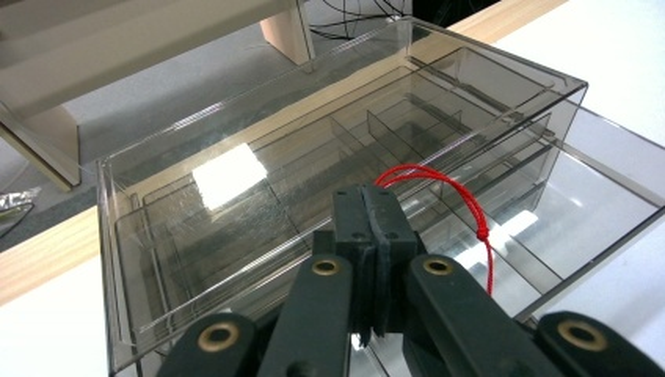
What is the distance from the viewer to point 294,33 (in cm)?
174.5

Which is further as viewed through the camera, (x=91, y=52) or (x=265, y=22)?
(x=265, y=22)

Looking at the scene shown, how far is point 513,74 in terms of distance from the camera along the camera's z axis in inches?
7.35

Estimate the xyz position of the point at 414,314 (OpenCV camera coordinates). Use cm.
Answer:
(1.8, 2.7, 7.4)

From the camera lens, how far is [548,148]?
0.191 m

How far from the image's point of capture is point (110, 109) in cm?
196.7

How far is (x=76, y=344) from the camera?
23.7 cm

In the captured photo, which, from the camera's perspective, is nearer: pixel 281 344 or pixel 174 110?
pixel 281 344

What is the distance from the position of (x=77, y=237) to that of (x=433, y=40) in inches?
14.58

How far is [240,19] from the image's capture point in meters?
1.506

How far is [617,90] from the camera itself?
12.56 inches

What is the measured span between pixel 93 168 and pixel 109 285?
178.1 centimetres

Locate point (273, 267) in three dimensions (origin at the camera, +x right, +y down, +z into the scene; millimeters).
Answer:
(-22, 30, 130)

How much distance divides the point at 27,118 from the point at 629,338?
5.859 feet

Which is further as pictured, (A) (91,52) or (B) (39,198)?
(B) (39,198)

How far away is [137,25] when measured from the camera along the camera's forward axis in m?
1.313

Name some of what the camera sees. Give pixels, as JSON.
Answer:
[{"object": "clear organizer box", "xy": [236, 204]}]

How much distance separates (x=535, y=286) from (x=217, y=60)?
229.5 cm
